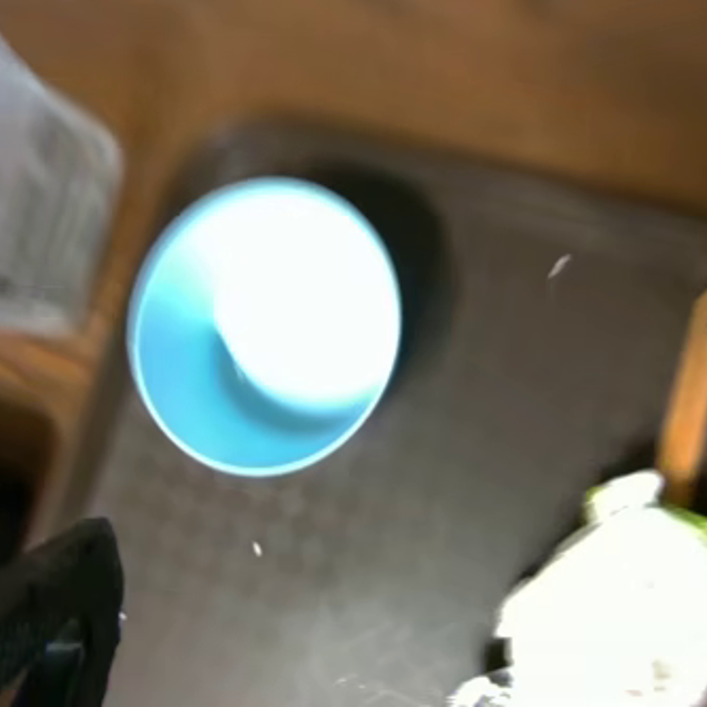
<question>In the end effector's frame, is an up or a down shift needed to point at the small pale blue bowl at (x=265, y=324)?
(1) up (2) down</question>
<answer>2</answer>
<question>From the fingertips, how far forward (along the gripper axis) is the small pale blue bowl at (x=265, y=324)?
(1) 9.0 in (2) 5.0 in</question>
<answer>1</answer>
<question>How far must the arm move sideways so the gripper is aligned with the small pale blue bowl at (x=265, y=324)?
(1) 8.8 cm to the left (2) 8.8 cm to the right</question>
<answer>1</answer>
